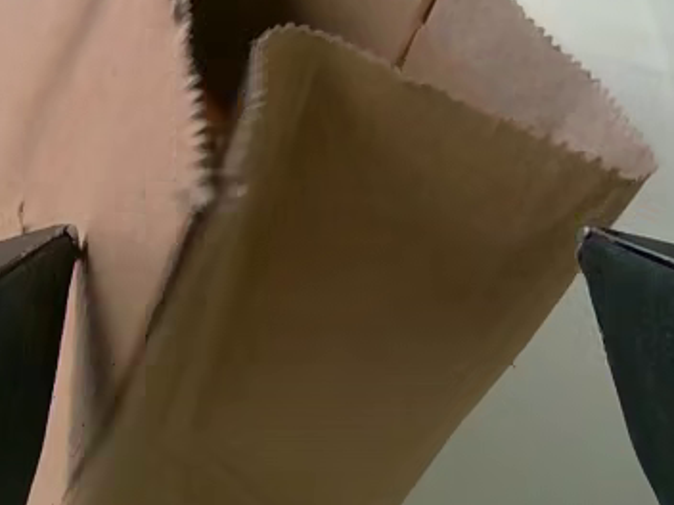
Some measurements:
**What's the camera depth reading for the spot at pixel <290, 77>?**
7.4 cm.

**distance from camera to the spot at pixel <322, 230>?**
8.8 cm.

**Tell me the distance between the camera and the spot at pixel <163, 62>.**
8.5 cm.

**Is the spot at pixel <378, 251> at less than 20 cm from the camera? Return a boolean.**
True

